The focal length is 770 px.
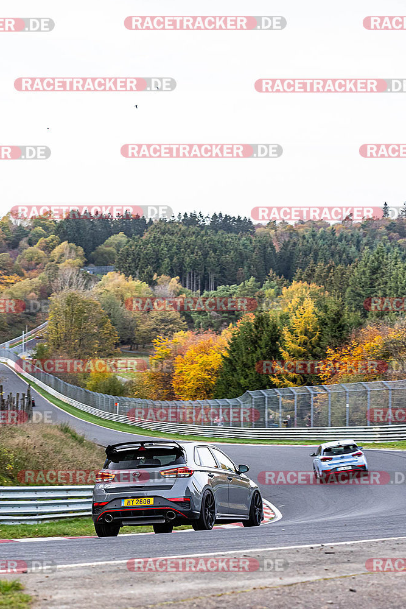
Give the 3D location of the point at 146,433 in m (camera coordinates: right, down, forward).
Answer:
(-4.10, 9.34, 55.59)

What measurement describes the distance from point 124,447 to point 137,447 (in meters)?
0.23

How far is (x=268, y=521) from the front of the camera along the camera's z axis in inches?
634

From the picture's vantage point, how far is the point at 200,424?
53.6 meters

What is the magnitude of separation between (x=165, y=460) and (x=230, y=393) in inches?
2404

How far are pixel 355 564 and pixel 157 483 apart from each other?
14.4 feet

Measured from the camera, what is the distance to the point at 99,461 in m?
24.2

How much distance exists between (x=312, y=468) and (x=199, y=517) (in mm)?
18003

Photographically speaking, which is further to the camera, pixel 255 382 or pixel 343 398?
pixel 255 382

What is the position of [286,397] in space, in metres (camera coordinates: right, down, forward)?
(4.58, 5.13, 42.11)

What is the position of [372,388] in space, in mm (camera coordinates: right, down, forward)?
(7828, 3906, 35502)

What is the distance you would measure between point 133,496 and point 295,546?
3.17 metres

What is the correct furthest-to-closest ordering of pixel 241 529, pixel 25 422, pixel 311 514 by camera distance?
pixel 25 422, pixel 311 514, pixel 241 529

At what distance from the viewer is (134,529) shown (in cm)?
1518

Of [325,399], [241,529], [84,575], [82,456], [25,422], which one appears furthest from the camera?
[325,399]

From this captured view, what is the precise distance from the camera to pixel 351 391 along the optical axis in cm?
3656

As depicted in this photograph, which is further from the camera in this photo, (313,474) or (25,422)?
(25,422)

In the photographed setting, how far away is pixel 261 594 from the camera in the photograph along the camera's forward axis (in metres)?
6.19

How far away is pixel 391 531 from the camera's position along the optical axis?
11.1 metres

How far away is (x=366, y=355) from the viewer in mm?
56572

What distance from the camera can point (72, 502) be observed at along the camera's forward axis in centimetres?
1630

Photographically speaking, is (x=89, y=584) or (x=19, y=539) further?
(x=19, y=539)

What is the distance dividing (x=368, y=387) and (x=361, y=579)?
29.6 metres
